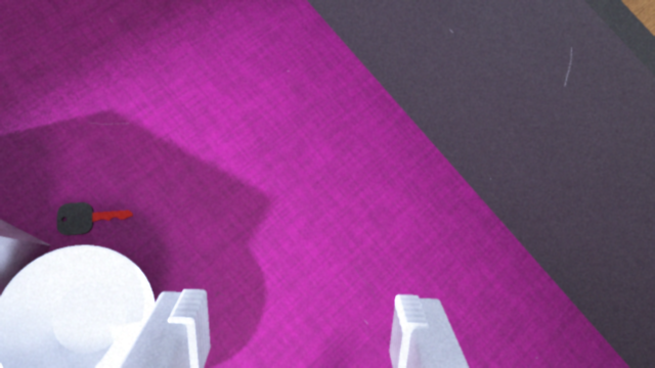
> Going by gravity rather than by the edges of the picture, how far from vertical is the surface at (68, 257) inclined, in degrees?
approx. 36 deg
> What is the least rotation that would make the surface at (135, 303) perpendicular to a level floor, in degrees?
approx. 44 deg
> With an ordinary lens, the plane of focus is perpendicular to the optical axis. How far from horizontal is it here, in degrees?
approx. 17 deg
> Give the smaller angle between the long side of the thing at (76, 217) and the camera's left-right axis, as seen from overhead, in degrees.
approx. 6 deg
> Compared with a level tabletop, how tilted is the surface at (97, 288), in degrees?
approx. 0 deg
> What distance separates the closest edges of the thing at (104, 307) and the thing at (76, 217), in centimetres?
approx. 2.9 cm
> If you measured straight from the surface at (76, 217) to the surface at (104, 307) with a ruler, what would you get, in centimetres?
approx. 7.8 cm
